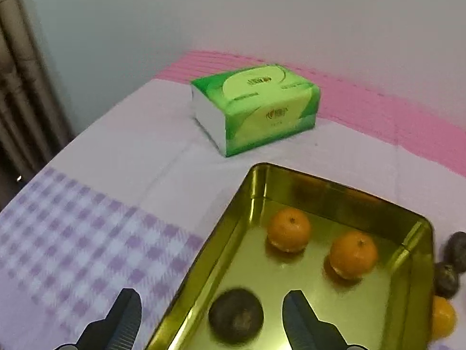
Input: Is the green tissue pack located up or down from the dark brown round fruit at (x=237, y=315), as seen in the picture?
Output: Up.
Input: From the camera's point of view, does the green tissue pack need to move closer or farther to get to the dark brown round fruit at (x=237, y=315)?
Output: Closer.
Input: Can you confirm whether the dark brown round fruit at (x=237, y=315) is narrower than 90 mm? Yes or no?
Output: Yes.
